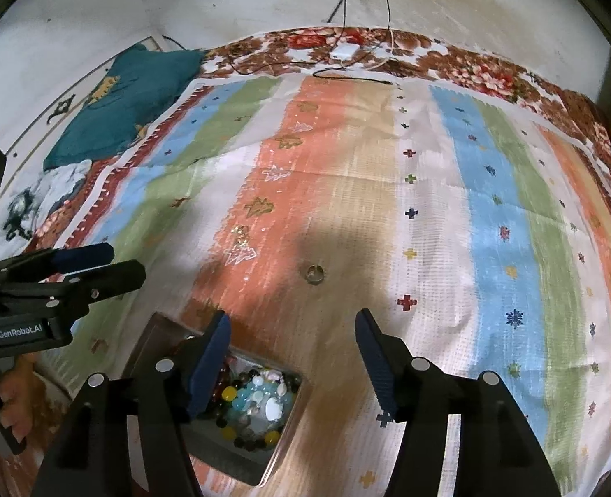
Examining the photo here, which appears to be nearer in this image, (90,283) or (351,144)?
(90,283)

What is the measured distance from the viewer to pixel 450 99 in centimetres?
45.3

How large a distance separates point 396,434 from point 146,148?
2.243ft

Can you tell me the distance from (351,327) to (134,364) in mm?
203

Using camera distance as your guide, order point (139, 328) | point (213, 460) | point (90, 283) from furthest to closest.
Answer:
1. point (139, 328)
2. point (213, 460)
3. point (90, 283)

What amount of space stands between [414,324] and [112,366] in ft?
1.105

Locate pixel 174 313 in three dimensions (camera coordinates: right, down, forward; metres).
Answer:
(-0.146, 0.073, 0.250)

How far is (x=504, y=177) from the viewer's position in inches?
12.00

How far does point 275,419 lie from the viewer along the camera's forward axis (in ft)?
0.602

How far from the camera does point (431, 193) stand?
0.296 meters

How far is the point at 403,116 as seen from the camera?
1.378ft

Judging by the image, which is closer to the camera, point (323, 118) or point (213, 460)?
point (213, 460)

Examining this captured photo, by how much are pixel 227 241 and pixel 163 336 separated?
0.141 meters

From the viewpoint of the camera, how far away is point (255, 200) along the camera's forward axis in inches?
13.10

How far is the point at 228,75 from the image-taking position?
644 mm

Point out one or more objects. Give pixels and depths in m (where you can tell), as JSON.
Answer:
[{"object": "small ring", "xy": [314, 272]}, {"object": "square metal tin", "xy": [161, 336], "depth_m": 0.194}, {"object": "small gold earring", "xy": [239, 231], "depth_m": 0.306}]

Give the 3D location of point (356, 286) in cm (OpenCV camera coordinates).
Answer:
(5.2, 3.8, 25.2)

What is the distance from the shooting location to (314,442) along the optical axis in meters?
0.167
